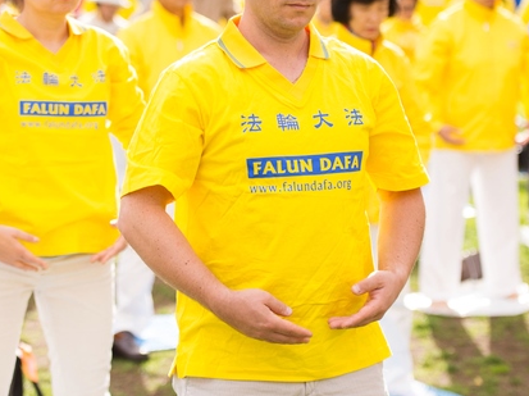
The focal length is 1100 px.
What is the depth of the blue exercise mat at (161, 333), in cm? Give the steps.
Edges: (138, 337), (178, 337)
Actual size ≈ 26.5 cm
Size in pixels = 178 - 138 = 40 px
Distance = focal length · actual size / size in pixels = 1100 · 26.5 / 40 = 728.8 cm
